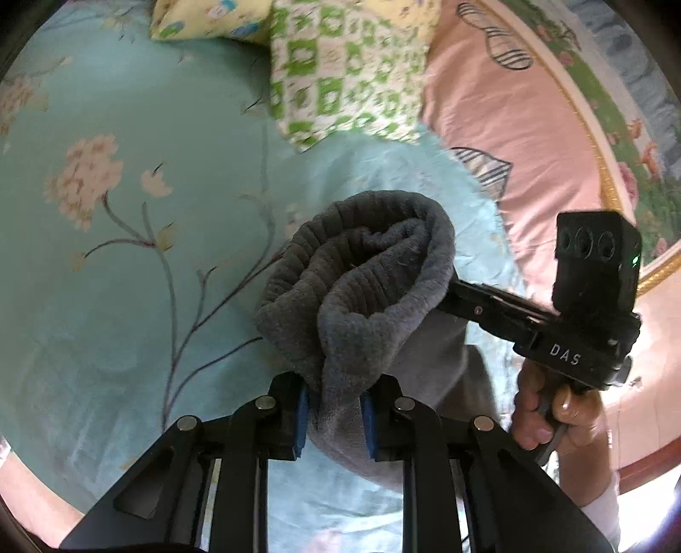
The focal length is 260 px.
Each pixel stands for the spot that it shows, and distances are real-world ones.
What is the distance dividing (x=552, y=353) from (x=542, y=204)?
0.567 meters

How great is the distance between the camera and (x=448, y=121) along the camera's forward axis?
45.2 centimetres

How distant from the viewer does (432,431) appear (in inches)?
2.47

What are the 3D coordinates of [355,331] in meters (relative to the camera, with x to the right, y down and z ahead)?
(0.007, 0.014, 0.083)

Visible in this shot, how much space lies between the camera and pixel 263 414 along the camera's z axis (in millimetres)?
71

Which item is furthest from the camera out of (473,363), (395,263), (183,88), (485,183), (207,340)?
(485,183)

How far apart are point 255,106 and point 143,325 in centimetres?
24.1

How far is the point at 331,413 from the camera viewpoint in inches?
3.74

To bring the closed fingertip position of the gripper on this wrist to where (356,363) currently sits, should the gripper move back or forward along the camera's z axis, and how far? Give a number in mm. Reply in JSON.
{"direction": "back", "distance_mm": 46}

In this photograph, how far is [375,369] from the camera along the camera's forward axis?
0.086m

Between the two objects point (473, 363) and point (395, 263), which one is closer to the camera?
point (395, 263)

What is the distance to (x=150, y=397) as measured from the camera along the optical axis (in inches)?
3.80

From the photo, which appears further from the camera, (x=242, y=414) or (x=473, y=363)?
(x=473, y=363)

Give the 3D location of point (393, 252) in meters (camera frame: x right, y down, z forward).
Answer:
(0.024, -0.014, 0.106)

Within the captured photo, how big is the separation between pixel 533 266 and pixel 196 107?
76.6cm

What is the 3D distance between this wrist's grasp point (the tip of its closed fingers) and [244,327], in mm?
56

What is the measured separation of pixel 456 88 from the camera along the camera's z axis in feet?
1.285

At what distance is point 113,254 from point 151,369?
2.61 inches

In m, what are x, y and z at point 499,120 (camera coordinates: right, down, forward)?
(0.351, -0.354, 0.393)

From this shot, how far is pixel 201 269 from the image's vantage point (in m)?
0.141

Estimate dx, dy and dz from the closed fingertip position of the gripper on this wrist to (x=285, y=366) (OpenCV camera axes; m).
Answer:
(-0.030, 0.015, 0.023)

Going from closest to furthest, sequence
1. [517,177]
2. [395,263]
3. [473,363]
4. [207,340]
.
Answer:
[395,263]
[207,340]
[473,363]
[517,177]

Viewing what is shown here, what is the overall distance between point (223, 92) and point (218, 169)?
0.116m

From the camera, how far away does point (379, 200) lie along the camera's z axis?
0.391 feet

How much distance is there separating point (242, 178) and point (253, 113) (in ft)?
0.325

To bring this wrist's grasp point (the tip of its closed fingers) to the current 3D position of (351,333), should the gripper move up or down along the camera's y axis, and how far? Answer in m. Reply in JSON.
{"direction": "up", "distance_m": 0.020}

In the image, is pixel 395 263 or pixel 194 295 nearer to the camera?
pixel 395 263
